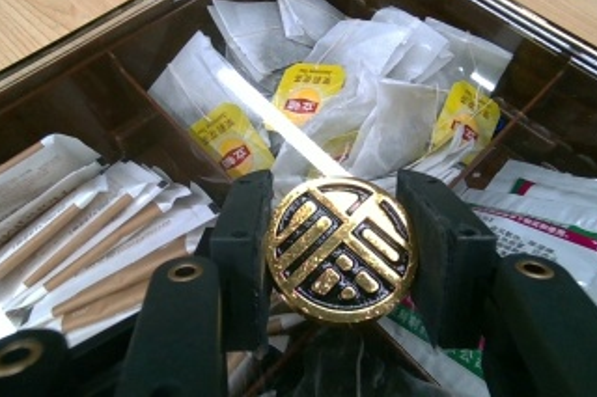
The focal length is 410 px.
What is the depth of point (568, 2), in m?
0.250
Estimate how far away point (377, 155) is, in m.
0.145
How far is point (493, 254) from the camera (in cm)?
7.1
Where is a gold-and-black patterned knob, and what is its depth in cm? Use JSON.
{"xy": [340, 252], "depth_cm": 8.8}
